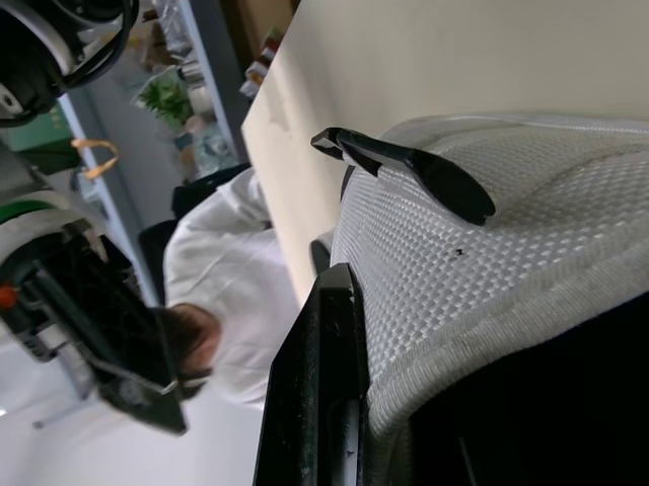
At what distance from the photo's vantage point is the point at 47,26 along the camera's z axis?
211 millimetres

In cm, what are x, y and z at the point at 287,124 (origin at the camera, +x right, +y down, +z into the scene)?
(-3.8, -12.1, 40.5)

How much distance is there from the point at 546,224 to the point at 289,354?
0.147 ft

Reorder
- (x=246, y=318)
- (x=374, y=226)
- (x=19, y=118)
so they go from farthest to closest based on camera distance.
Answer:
(x=246, y=318) > (x=19, y=118) > (x=374, y=226)

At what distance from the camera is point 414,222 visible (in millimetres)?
73

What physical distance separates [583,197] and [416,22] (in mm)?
159

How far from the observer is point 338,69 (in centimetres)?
27.8

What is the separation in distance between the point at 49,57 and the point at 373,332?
0.254m

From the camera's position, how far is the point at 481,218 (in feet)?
0.202

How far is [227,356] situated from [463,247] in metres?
0.922

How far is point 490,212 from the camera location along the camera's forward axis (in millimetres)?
62

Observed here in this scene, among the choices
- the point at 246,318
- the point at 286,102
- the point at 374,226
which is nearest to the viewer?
the point at 374,226

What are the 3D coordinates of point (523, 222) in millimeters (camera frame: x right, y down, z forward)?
(31, -3, 62)

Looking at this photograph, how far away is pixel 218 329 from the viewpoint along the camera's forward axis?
90.9 centimetres

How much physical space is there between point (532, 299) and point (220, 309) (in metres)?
0.913

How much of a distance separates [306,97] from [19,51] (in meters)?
0.200

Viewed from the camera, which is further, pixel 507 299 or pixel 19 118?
pixel 19 118

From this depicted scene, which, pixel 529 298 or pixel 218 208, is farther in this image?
pixel 218 208

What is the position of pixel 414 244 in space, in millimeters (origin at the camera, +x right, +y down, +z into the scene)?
(15, 0, 69)

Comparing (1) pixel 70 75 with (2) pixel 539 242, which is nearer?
(2) pixel 539 242

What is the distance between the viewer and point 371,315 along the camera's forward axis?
0.064 meters

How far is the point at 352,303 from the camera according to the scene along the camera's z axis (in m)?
0.068

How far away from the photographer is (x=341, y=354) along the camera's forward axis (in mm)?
59
